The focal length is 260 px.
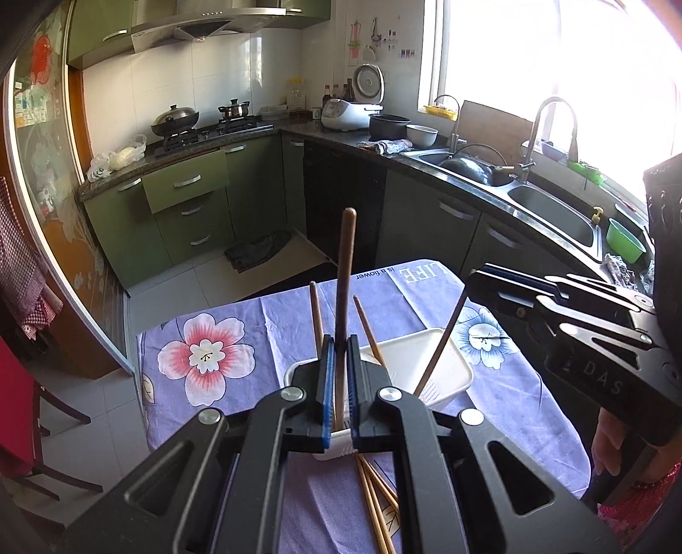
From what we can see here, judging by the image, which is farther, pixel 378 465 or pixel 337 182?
pixel 337 182

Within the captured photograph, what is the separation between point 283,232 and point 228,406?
166.5cm

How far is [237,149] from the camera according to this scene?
1302 mm

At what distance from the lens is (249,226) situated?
5.528ft

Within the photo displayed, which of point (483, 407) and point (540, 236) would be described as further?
point (540, 236)

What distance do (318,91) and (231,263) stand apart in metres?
1.443

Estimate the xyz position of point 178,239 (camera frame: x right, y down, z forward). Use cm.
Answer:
(-99.1, -24.8, 139.6)

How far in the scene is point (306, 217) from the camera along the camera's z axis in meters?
1.588

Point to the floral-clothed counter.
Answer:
(185,419)

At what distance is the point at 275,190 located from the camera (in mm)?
1635

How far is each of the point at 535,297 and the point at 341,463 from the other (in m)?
0.277

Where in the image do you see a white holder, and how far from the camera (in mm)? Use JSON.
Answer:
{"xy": [443, 375], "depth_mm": 189}

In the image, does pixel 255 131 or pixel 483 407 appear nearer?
pixel 483 407

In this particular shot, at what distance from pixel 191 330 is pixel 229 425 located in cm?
39.4

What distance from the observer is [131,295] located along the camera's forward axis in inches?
53.69

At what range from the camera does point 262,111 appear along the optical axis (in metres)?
1.696

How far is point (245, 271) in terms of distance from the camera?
1.610 metres

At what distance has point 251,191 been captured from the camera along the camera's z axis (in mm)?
1530

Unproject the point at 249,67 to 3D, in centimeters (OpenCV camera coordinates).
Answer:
(-67.5, -160.9, 142.2)
